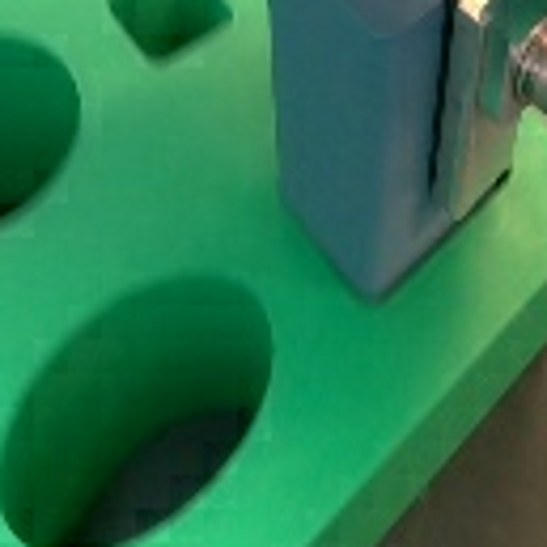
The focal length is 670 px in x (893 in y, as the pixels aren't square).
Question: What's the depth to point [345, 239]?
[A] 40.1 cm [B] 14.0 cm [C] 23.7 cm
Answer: [B]

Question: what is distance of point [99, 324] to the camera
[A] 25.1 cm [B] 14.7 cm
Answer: [B]

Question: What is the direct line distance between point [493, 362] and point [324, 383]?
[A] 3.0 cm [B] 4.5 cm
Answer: [B]

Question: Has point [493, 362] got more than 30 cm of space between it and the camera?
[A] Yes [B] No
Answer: [B]

